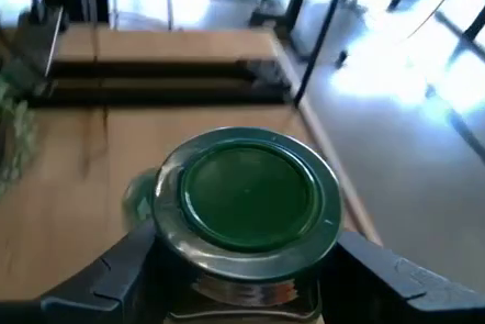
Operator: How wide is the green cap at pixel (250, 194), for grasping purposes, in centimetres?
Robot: About 3.1 cm.
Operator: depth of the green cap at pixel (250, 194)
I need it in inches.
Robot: About 3.2 in.
